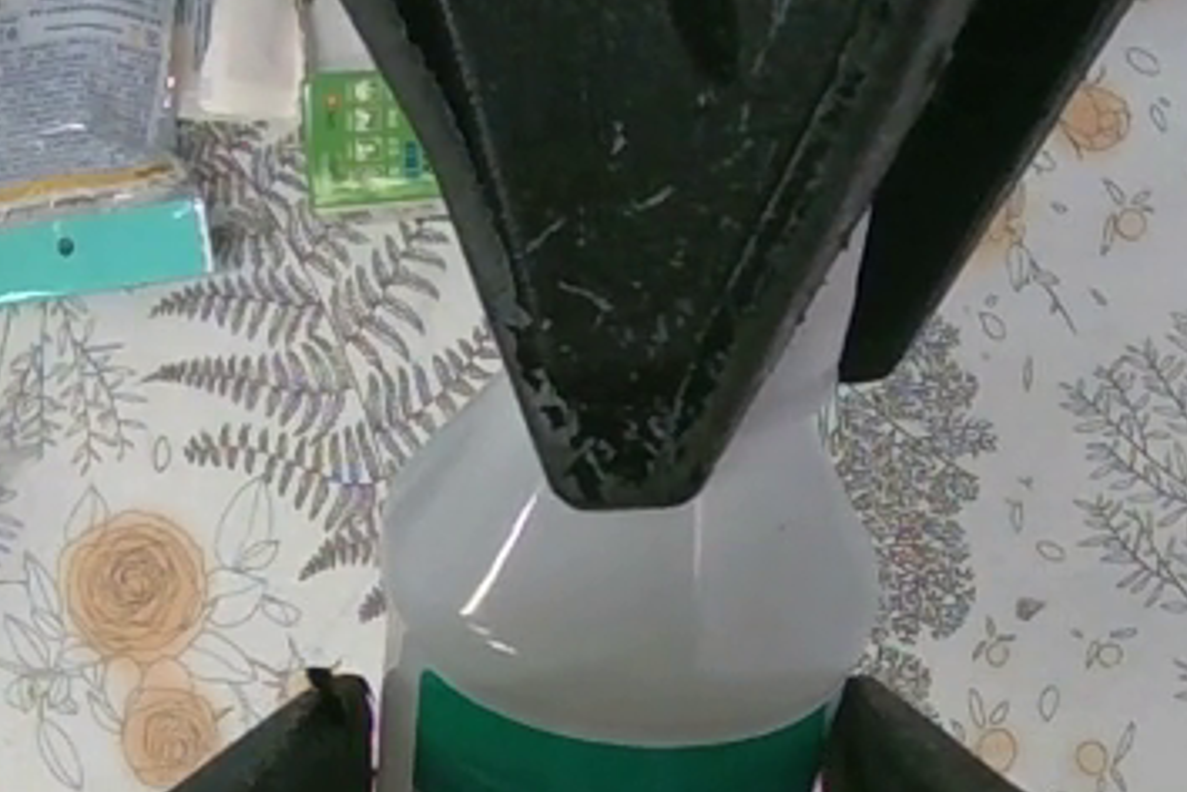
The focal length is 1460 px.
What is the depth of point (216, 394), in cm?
38.4
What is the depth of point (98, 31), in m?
0.36
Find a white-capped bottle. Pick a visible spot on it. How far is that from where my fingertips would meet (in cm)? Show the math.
Where the fingertips would meet: at (595, 712), depth ~ 14.9 cm
White-capped bottle: at (625, 642), depth ~ 11.5 cm
Forward = object depth - fingertip depth = 11.5 - 14.9 = -3.4 cm
Right of the fingertips ~ 0.3 cm
Down from the fingertips ~ -1.0 cm
Straight-line distance = sqrt(forward**2 + right**2 + down**2) = sqrt((-3.4)**2 + 0.3**2 + (-1.0)**2) = 3.6 cm
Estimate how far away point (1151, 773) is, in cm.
36.9
